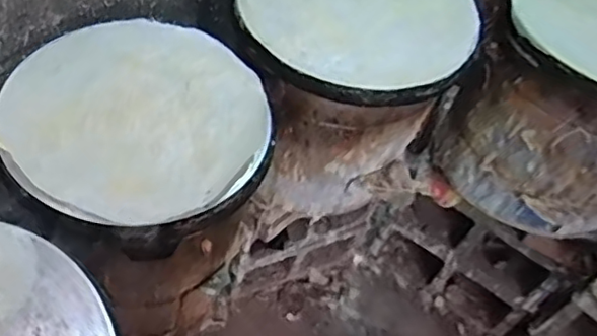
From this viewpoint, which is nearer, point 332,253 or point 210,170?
point 210,170

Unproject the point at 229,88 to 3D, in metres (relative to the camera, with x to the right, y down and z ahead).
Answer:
(-0.105, -0.117, 0.901)

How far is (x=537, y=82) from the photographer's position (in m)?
1.193

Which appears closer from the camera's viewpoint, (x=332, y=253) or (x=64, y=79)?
(x=64, y=79)

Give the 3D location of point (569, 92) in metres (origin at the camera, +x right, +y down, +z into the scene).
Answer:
(0.431, -0.129, 1.166)

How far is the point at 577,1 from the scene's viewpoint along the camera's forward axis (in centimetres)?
117.8

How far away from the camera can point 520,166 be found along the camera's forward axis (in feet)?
4.383

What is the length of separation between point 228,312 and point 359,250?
468 mm

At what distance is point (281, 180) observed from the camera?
1.253 meters

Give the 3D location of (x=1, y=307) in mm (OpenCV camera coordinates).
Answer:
(-313, 151, 598)

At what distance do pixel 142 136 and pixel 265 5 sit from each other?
35.0 centimetres

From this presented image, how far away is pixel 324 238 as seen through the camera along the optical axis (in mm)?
1699

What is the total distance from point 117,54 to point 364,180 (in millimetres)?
560

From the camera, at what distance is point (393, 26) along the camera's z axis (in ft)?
3.532

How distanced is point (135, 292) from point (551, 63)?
0.782 m

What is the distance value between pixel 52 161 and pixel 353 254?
131.4cm

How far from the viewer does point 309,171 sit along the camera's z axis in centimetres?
121.3

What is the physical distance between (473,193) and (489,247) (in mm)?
314

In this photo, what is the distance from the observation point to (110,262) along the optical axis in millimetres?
842

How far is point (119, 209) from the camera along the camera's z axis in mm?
729
